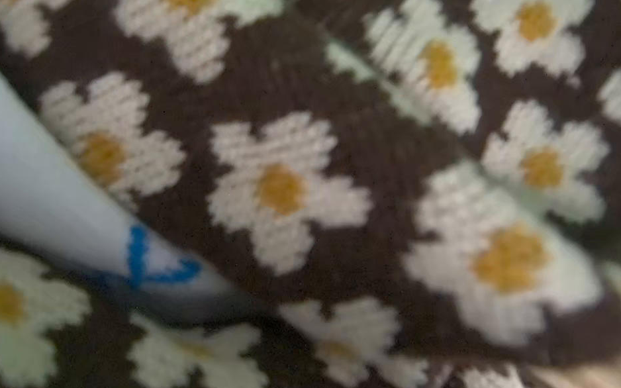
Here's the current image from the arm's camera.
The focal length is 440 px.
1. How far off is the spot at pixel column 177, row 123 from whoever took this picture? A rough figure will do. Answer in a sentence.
The camera is 7 centimetres from the spot at pixel column 177, row 123.
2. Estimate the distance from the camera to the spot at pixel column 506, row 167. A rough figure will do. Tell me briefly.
11 centimetres, roughly.
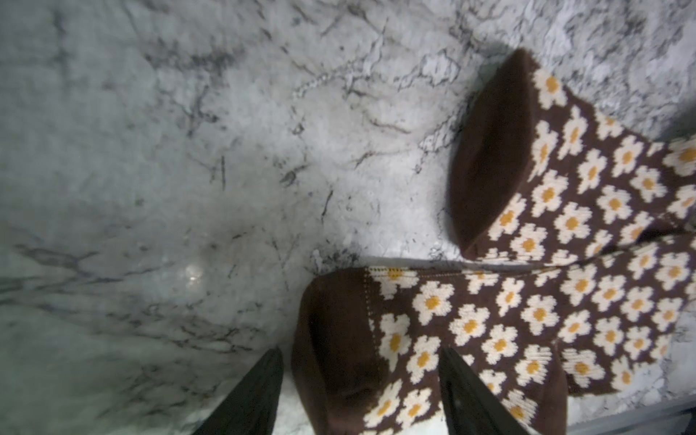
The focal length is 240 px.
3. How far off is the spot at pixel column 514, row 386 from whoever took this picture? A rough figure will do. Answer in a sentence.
The camera is 13 centimetres from the spot at pixel column 514, row 386.
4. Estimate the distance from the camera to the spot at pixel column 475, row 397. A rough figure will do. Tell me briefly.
7 centimetres, roughly.
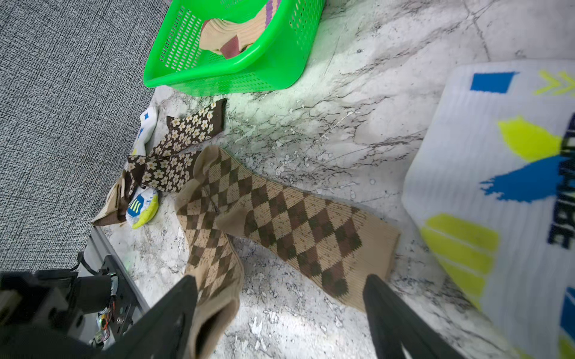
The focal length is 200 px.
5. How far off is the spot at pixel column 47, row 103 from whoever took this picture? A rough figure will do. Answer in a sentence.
The camera is 53 centimetres from the spot at pixel column 47, row 103.
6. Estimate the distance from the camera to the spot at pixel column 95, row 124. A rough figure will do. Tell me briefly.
61 centimetres, roughly.
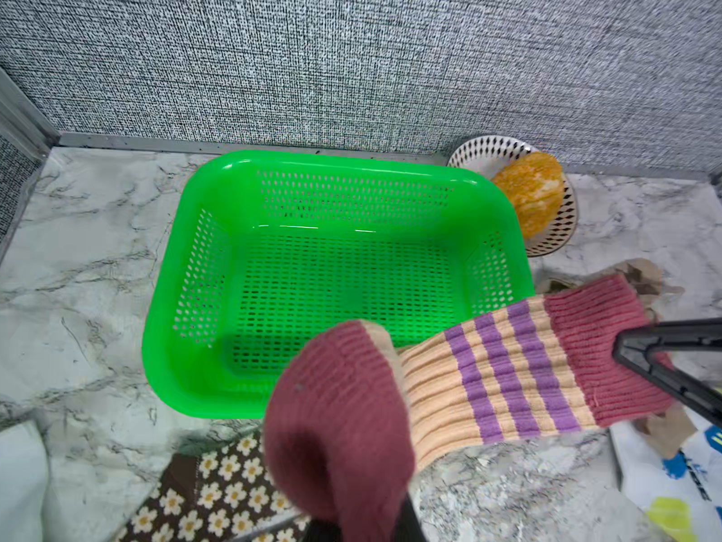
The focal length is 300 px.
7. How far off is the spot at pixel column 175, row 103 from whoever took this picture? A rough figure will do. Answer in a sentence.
The camera is 44 centimetres from the spot at pixel column 175, row 103.
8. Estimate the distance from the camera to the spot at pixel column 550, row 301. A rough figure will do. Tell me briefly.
19 centimetres, roughly.
